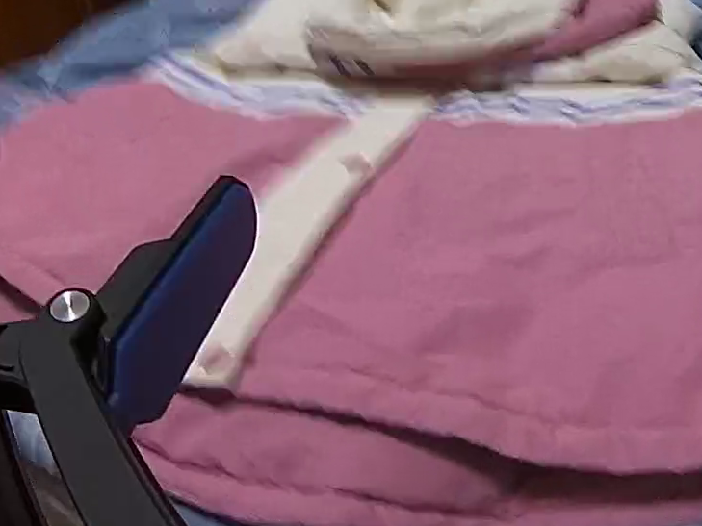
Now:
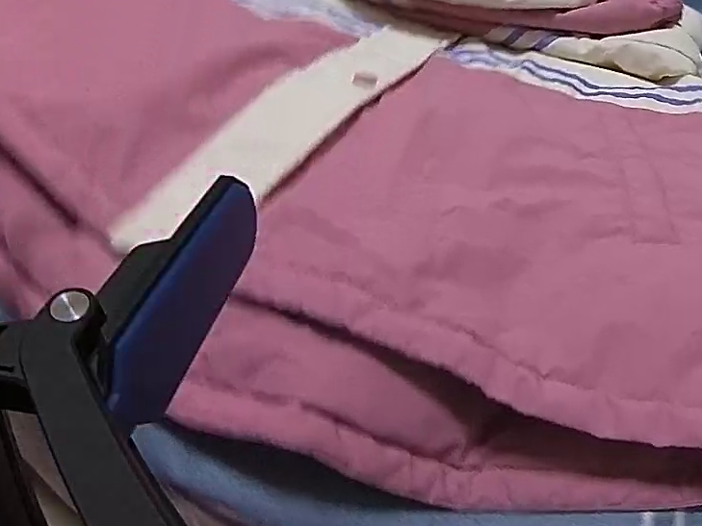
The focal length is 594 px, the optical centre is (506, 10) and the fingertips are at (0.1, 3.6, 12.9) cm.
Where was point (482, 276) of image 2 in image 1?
[485, 336]
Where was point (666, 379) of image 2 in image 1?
[678, 402]
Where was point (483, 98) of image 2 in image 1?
[472, 153]
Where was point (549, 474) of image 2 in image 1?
[587, 509]
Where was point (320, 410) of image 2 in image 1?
[351, 492]
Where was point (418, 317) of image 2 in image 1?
[424, 392]
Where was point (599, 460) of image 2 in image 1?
[631, 489]
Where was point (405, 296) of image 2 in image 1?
[411, 373]
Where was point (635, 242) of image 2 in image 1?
[636, 266]
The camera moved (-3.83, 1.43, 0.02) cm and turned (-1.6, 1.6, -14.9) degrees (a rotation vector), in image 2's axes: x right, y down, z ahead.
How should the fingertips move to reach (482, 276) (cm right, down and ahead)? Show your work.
In image 1: (485, 336)
Lens distortion: too large to triangulate
Depth by eye ≈ 20.8 cm
Right of the camera ≈ -0.9 cm
Down from the camera ≈ 10.1 cm
From the fingertips = (right, down, depth) − fingertips = (-0.9, 10.1, 20.8) − (0.1, 3.6, 12.9) = (-1.0, 6.5, 7.9) cm
Would the fingertips close on that exact spot? no
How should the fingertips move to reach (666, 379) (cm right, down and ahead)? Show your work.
In image 1: (678, 402)
Lens distortion: too large to triangulate
Depth by eye ≈ 18.0 cm
Right of the camera ≈ 5.8 cm
Down from the camera ≈ 13.5 cm
From the fingertips = (right, down, depth) − fingertips = (5.8, 13.5, 18.0) − (0.1, 3.6, 12.9) = (5.7, 9.9, 5.1) cm
Would the fingertips close on that exact spot? no
